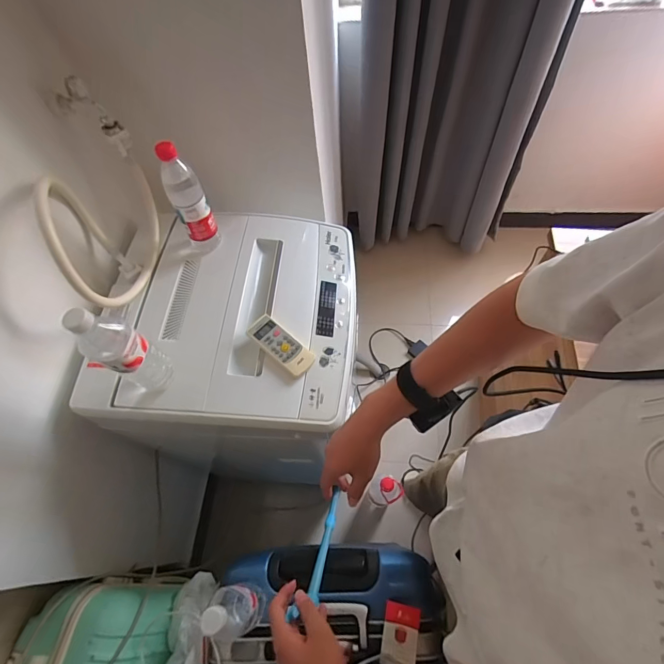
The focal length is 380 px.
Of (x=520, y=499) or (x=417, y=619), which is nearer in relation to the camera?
(x=520, y=499)

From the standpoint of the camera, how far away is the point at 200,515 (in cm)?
126.3

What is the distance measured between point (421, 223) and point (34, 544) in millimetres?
1917

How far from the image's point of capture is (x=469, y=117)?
4.922 ft

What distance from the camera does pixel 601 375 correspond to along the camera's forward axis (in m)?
0.27

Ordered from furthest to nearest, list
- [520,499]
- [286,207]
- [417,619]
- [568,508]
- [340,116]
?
[340,116] > [286,207] > [417,619] > [520,499] > [568,508]

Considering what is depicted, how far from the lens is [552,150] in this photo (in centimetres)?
162.6

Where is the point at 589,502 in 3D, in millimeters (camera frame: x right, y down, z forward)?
(169, 112, 246)

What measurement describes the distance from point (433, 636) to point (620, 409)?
650 millimetres

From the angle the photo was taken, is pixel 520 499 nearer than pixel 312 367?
Yes

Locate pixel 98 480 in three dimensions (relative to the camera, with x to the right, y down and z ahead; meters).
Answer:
(-0.700, 0.446, 1.126)

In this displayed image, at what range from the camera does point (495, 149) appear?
1.54 metres

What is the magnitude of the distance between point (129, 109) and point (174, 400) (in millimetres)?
658

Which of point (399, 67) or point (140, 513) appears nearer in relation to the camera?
point (140, 513)

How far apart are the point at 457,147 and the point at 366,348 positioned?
971mm

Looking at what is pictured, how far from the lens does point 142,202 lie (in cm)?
82.8

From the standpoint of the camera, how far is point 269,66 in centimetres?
70.5

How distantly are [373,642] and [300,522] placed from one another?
2.533 feet

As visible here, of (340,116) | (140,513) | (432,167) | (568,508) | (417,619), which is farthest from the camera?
(432,167)

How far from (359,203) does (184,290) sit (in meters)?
1.35

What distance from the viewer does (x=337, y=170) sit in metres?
1.73

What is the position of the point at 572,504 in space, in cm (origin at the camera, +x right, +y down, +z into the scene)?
(16.7, 12.0, 26.1)

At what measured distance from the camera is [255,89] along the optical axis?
2.484 ft
